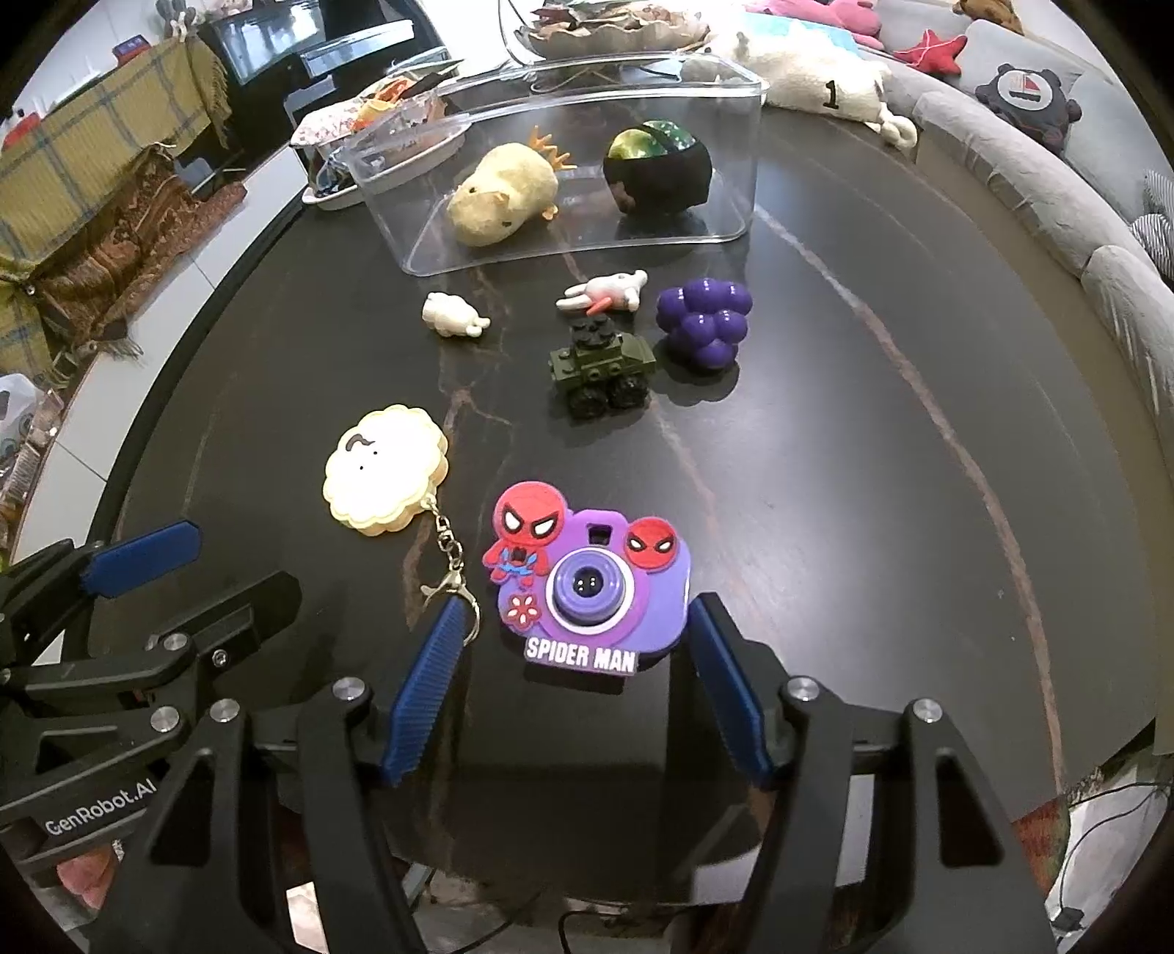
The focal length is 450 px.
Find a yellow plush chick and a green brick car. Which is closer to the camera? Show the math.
Yellow plush chick: at (503, 193), depth ≈ 20.3 cm
Green brick car: at (602, 371), depth ≈ 16.3 cm
Comparison: 16.3 < 20.3
Answer: green brick car
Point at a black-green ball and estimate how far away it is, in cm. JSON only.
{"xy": [657, 173], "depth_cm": 19.0}
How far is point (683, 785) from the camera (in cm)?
10.9
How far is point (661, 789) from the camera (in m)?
0.11
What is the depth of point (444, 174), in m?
0.19
